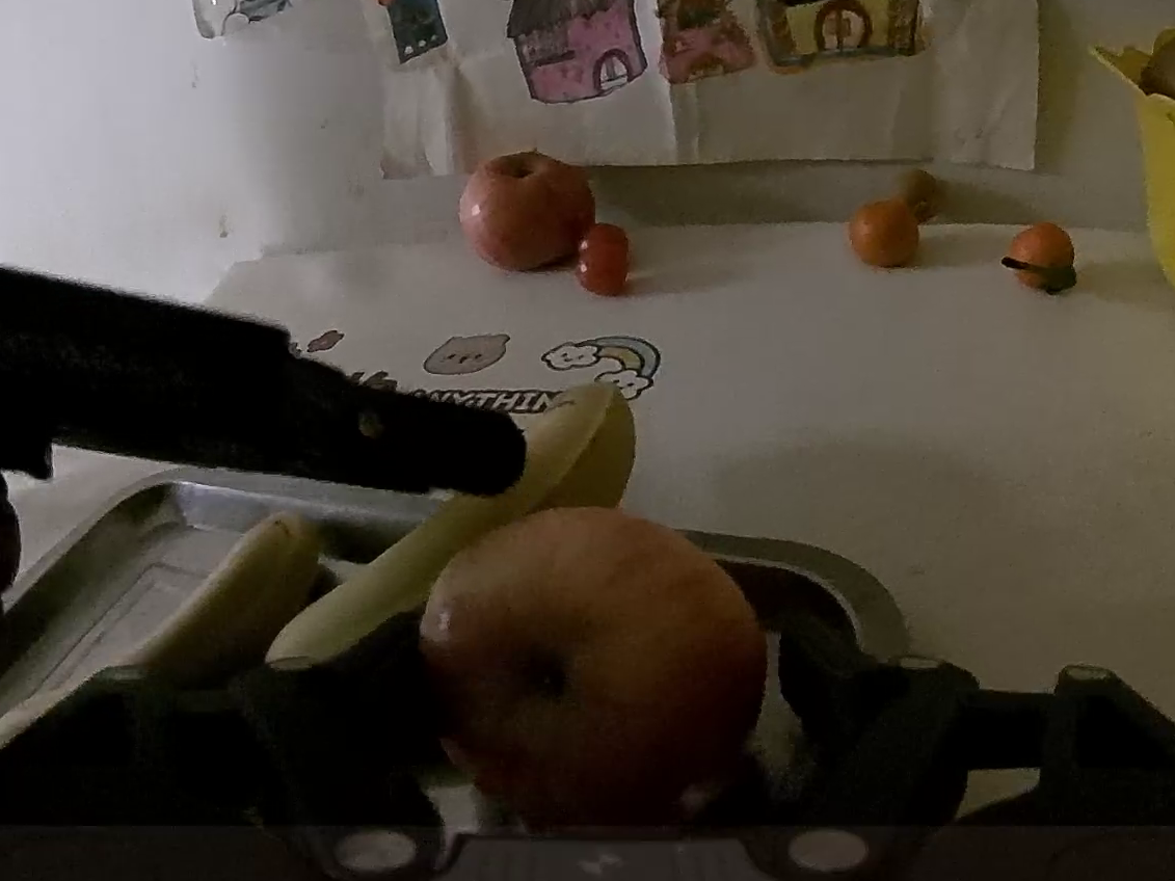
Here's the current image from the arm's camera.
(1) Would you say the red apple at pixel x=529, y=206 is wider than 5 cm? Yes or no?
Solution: Yes.
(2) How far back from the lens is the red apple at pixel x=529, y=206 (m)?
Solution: Roughly 0.375 m.
